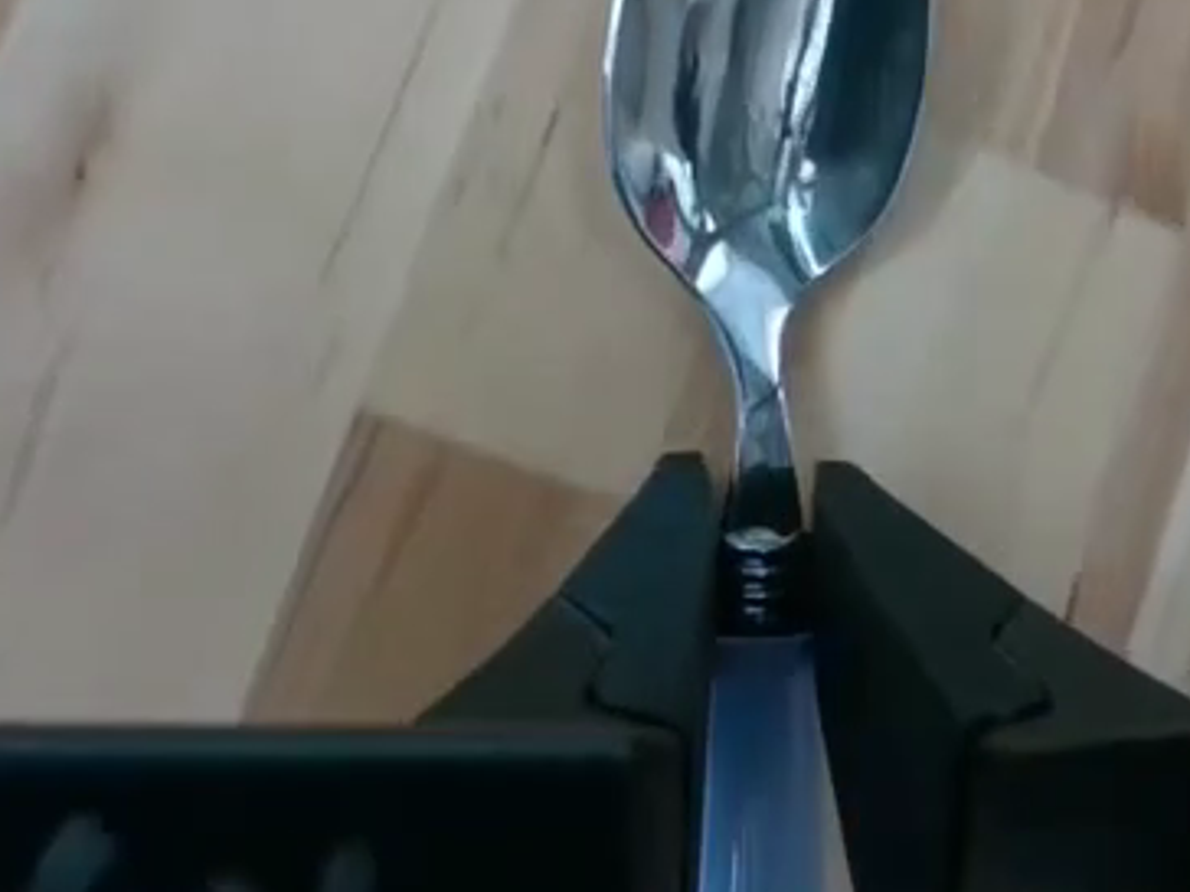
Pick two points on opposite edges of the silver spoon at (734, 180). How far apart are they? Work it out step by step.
Actual size ≈ 2.3 cm
Opposite edges: (611, 162), (886, 204)
Size in the image = √((886 − 611)² + (204 − 162)²) = 278 px
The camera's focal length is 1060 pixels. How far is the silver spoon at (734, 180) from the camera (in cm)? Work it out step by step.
Depth = focal length × actual size / size in the image = 1060 × 2.3 / 278 = 8.8 cm
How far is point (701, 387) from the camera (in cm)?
8.7
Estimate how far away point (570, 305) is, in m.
0.085
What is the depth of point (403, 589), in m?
0.084
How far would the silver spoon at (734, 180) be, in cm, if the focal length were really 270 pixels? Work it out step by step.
Depth = focal length × actual size / size in the image = 270 × 2.3 / 278 = 2.2 cm
